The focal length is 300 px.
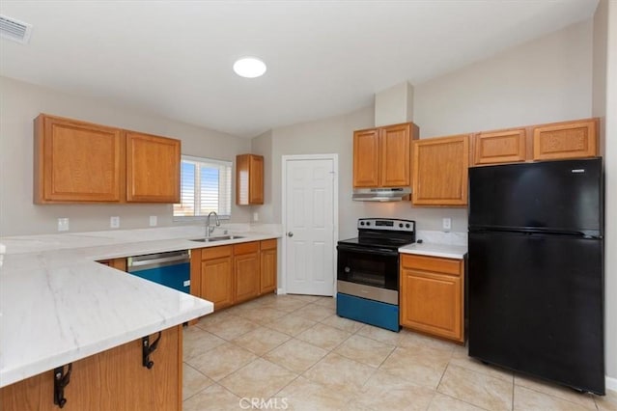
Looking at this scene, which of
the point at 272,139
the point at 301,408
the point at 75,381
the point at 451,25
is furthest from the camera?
the point at 272,139

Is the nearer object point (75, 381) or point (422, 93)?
point (75, 381)

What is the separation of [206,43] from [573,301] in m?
3.31

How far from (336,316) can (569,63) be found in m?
3.35

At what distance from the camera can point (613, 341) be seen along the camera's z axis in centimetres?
206

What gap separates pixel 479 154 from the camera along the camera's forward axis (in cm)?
279

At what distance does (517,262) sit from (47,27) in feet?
12.3

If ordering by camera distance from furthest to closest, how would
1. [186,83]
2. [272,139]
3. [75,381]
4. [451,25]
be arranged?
[272,139] → [186,83] → [451,25] → [75,381]

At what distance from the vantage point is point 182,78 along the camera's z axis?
2901mm

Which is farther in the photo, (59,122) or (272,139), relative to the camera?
(272,139)

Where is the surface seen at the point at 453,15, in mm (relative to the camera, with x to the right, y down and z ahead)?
(1153, -1510, 2394)

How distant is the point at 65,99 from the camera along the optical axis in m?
2.84

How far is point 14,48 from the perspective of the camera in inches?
87.6

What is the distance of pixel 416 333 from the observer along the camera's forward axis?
3.01 m

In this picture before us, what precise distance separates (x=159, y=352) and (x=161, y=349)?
0.01 m

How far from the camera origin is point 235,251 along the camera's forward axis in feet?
12.1

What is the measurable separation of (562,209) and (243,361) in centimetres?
264

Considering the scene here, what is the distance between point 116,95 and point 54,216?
1.29m

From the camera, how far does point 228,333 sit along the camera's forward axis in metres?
3.01

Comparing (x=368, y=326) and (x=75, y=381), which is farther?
(x=368, y=326)

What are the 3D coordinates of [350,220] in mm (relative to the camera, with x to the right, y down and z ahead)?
(569, 201, 4022)

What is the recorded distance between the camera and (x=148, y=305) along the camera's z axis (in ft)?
4.04

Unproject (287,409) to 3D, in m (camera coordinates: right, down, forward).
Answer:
(-0.13, 1.30, 1.91)
